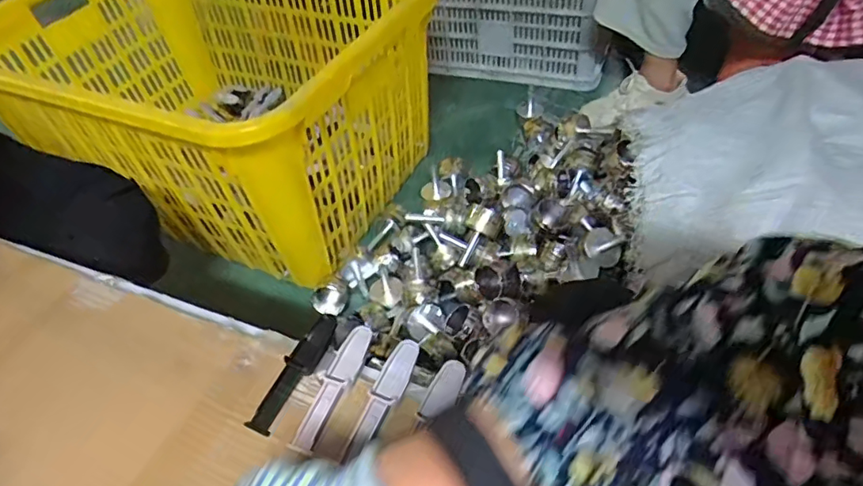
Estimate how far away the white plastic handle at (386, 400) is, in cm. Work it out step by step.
Opposite edges: (412, 340), (348, 461)
Real size ≈ 9.8 cm
Apparent size = √((412 - 348)² + (461 - 340)²) = 137 px
Focal length ≈ 550 px
Depth = focal length · real size / apparent size = 550 · 9.8 / 137 = 39.3 cm
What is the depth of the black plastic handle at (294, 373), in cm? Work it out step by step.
Opposite edges: (333, 315), (253, 430)
Real size ≈ 10.8 cm
Apparent size = √((333 - 253)² + (430 - 315)²) = 140 px
Depth = focal length · real size / apparent size = 550 · 10.8 / 140 = 42.4 cm
